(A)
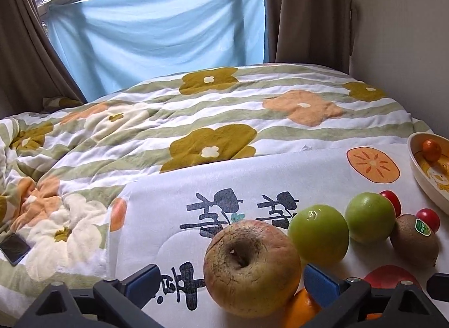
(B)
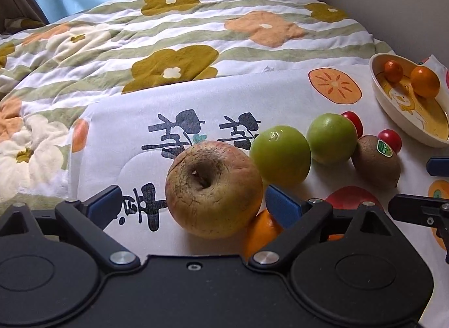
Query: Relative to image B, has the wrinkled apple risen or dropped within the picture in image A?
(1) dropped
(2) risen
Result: (1) dropped
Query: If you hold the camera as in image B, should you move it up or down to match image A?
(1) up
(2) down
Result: (1) up
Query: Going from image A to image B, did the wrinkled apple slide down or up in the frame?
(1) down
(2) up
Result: (2) up
